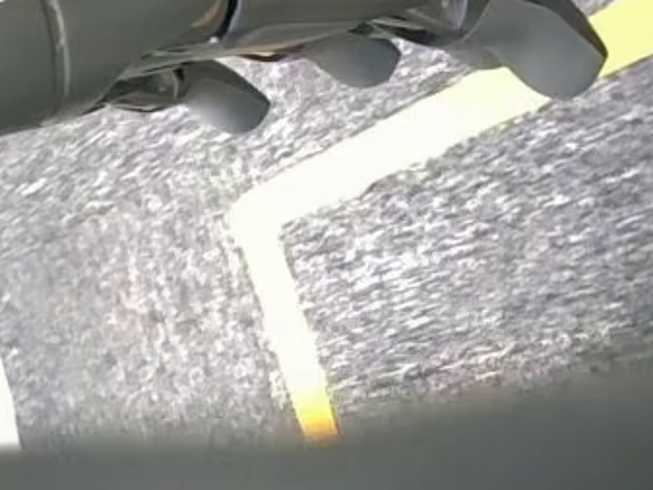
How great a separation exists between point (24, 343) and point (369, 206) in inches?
16.50

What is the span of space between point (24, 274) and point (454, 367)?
46.8cm

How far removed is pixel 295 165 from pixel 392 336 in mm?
157

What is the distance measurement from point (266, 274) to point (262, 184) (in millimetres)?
73

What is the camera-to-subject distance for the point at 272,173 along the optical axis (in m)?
0.688

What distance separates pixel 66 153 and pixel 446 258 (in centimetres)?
40.3

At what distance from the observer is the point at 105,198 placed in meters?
0.788

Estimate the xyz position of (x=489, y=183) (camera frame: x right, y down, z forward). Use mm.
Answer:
(114, -42, 591)

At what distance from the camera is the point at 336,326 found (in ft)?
2.162

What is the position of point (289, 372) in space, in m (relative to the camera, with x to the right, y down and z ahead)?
(-0.030, 0.105, 0.683)

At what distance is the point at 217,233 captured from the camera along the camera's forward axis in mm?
720

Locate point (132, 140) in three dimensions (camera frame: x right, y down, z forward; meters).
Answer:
(-0.173, -0.092, 0.767)

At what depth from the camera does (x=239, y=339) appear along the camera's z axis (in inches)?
27.89

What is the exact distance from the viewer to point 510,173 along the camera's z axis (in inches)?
22.95

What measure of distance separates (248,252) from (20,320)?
0.979ft

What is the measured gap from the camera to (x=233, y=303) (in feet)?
2.334

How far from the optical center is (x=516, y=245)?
22.87 inches

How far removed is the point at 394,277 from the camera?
63.1cm
